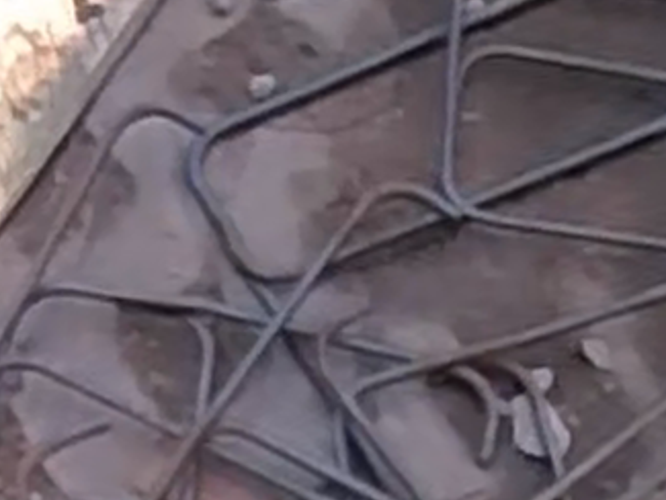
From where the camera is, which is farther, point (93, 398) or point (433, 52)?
point (433, 52)

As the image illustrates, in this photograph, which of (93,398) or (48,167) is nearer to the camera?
(93,398)

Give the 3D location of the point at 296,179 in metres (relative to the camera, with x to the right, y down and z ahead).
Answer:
(-0.017, -0.032, 0.746)

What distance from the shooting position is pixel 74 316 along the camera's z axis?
698 millimetres

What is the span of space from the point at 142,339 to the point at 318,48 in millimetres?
174

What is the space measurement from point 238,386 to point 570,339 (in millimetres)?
142

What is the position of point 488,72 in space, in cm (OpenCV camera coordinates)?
(7.4, -8.4, 77.1)

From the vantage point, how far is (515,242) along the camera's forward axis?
2.372 ft

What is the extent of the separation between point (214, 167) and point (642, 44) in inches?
8.39

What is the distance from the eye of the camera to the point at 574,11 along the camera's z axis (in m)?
0.79

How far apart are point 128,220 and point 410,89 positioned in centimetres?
14.6

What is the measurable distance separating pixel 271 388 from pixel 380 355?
4.8 centimetres

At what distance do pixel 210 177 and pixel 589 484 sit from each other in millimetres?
219

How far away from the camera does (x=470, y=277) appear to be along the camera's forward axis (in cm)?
72.0

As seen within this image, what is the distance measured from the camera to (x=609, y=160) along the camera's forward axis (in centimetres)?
74.9

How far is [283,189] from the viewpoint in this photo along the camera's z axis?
2.437 feet

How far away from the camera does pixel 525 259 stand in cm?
71.8

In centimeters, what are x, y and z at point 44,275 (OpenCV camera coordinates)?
(-12.5, 1.1, 71.5)

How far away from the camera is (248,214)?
2.414 ft

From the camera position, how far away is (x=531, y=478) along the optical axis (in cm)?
68.6

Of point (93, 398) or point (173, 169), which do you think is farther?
point (173, 169)
